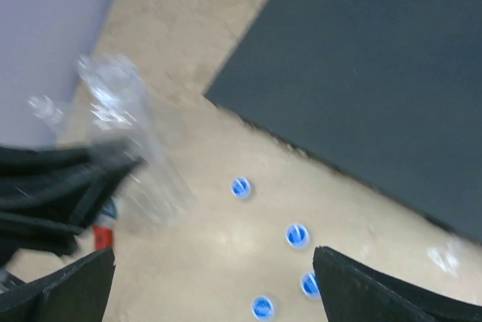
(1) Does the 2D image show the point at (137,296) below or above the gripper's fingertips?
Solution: Below
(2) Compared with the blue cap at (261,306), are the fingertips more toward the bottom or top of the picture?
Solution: Top
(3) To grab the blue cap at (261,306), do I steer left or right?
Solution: right
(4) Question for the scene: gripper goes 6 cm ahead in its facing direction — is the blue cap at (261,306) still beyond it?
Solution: Yes
